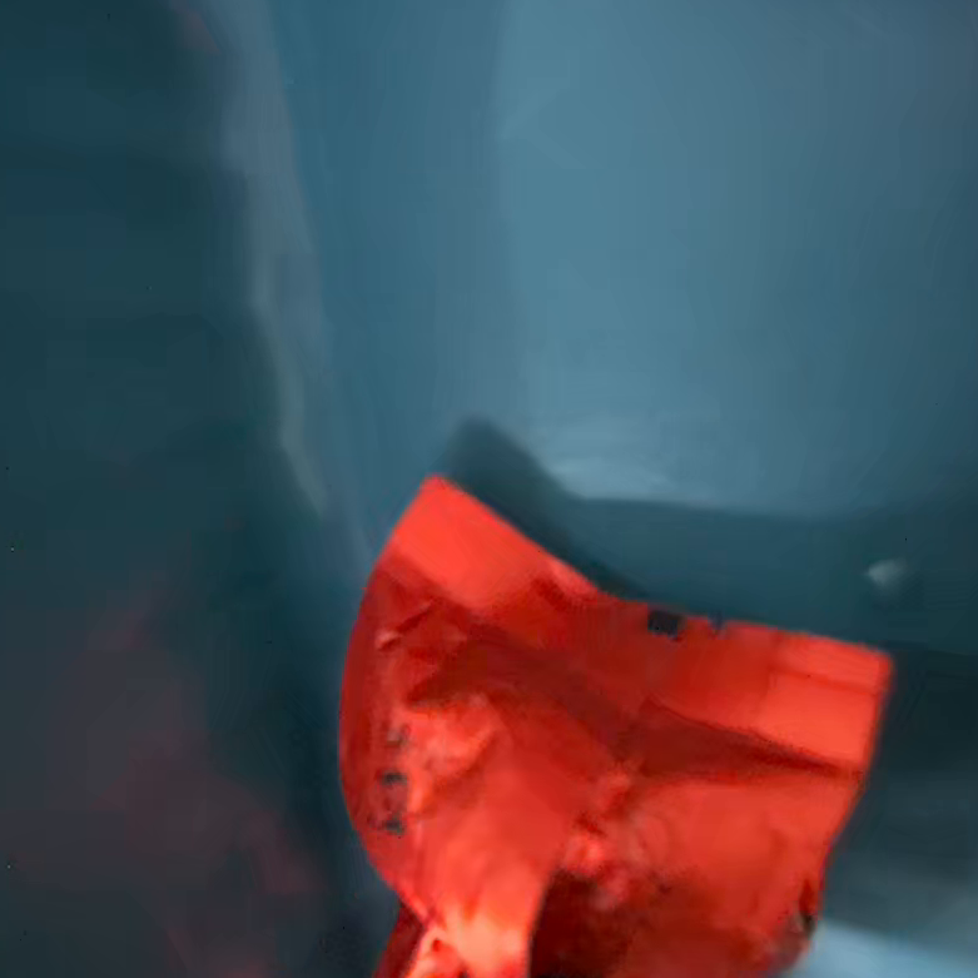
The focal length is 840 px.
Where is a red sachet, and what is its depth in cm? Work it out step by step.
Location: (606, 760)
Endpoints: (361, 834), (808, 934)
Size in pixels = sqrt((808 - 361)^2 + (934 - 834)^2) = 458 px
True size: about 4.7 cm
Depth = focal length * true size / size in pixels = 840 * 4.7 / 458 = 8.6 cm
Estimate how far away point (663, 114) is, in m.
0.087
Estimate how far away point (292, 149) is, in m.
0.101
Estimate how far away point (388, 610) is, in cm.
9.6
